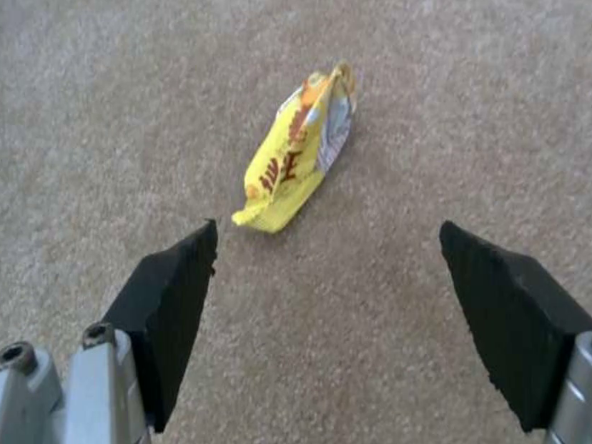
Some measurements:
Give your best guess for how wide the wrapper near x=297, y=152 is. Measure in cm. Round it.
I'd say 5 cm.
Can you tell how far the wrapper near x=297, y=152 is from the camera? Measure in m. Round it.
0.22 m, roughly.
